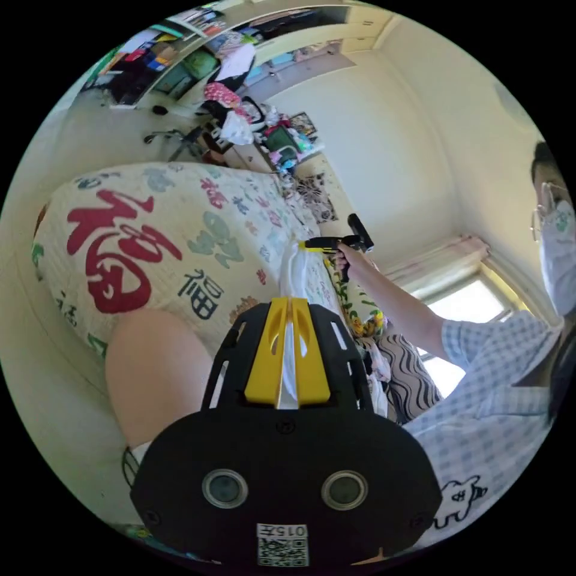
- pixel <357, 323> vs pixel <259, 263> nearer camera: pixel <259, 263>
- pixel <380, 388> ↔ pixel <259, 263> distance: 109.9 centimeters
- true distance pixel <386, 234> to pixel <357, 323>: 172.3 centimeters
- true distance pixel <214, 231> to pixel <394, 404>: 163.1 centimeters
- pixel <386, 234> observed depth: 238.8 centimeters
- closest between pixel <214, 231> and pixel <380, 388>: pixel <214, 231>
- distance camera to pixel <394, 404>: 105.5 centimeters
- pixel <304, 369> range from camera: 7.2 centimeters
